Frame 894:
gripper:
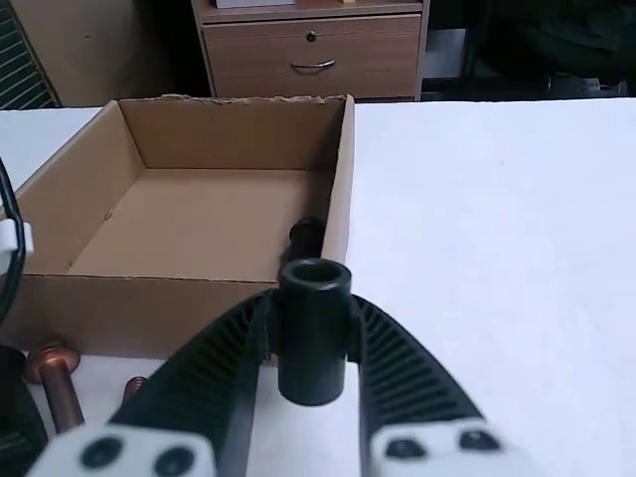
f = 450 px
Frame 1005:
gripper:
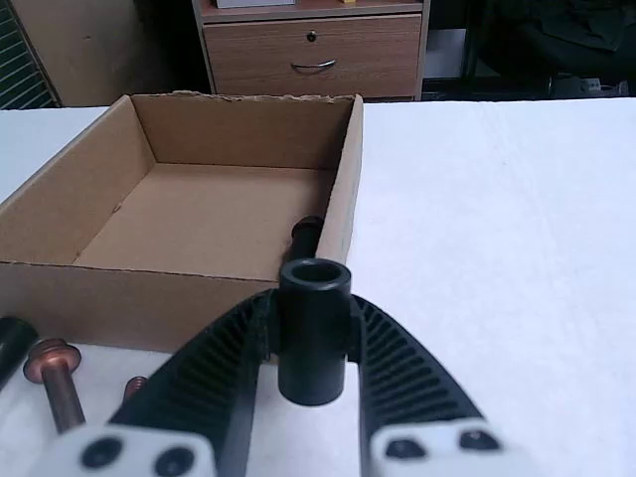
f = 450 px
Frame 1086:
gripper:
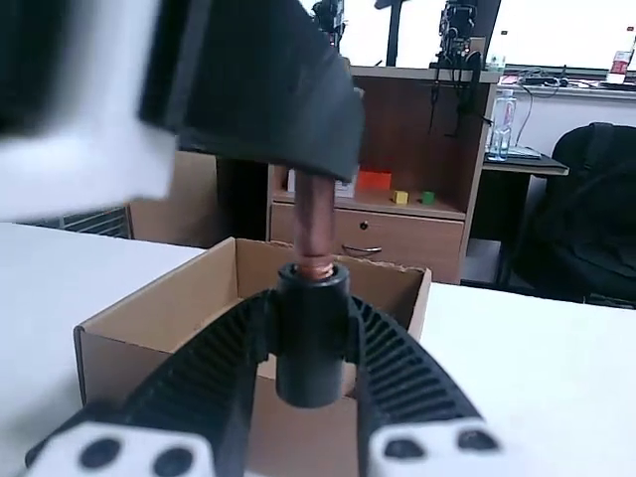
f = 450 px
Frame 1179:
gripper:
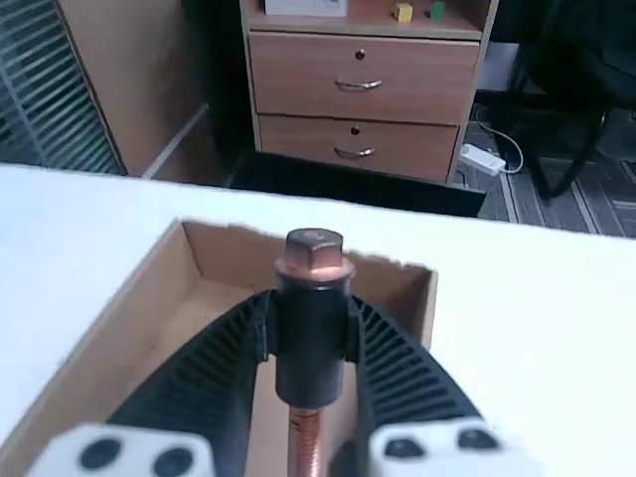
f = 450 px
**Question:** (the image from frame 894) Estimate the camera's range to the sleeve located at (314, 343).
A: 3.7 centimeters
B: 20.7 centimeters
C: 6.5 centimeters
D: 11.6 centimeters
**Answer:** D

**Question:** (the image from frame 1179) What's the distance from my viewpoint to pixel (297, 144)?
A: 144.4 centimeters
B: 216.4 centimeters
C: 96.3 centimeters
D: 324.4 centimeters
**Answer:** C

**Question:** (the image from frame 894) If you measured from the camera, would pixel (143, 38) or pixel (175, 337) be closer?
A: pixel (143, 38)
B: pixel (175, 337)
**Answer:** B

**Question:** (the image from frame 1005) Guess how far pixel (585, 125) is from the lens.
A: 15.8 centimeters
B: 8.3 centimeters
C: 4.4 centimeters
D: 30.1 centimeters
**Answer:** D

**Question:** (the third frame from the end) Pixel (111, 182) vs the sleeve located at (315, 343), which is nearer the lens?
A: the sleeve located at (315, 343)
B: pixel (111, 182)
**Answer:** A

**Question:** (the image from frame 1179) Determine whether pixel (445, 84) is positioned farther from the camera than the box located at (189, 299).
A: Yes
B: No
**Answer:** A

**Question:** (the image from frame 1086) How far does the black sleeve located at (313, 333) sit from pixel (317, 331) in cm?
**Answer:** 0.1 centimeters

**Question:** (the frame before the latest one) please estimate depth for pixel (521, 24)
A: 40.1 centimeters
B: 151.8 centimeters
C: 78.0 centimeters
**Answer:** B

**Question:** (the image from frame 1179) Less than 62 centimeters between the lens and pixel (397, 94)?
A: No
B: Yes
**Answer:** A

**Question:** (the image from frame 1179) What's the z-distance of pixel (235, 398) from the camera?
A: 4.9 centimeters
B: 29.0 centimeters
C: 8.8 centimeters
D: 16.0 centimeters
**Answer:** C

